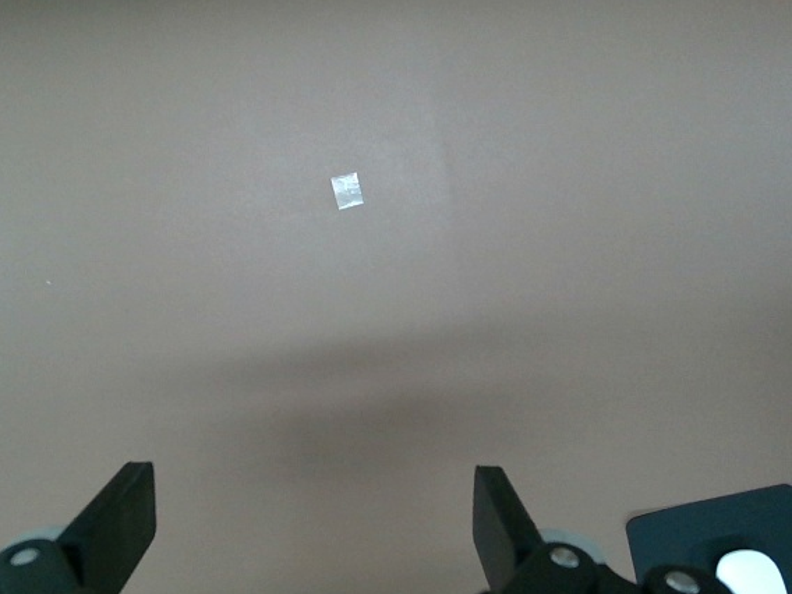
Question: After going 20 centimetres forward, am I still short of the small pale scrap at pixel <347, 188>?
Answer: Yes.

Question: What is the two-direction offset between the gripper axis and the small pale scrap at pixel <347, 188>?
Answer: Right 0.8 centimetres, up 10.9 centimetres.

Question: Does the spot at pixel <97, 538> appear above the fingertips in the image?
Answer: No.

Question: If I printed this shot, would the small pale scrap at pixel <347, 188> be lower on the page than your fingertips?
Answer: No.

